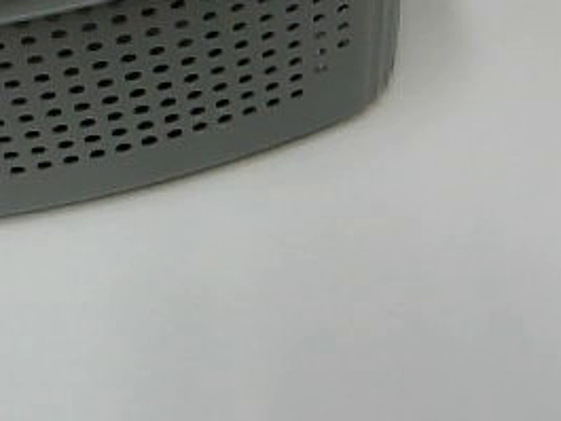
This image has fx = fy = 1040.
The z-distance from the camera to pixel (x=324, y=170) is 44.1 centimeters.
From pixel (x=250, y=166) to the grey perforated basket at (x=121, y=66) it is 9.5 centimeters.
Of the grey perforated basket at (x=121, y=66) and pixel (x=494, y=72), the one nearer the lens is the grey perforated basket at (x=121, y=66).
The depth of pixel (x=250, y=166) is 44.4 centimeters.
Along the camera's viewing axis, pixel (x=219, y=172) is 44.3 centimeters out.
In this image, the depth of pixel (x=475, y=100) is roughly 45.7 centimeters.
In camera coordinates, pixel (x=147, y=144) has a depth of 40.9 centimeters.
As the crow flies, pixel (x=475, y=100) to pixel (x=494, y=72) is 1.8 centimeters.
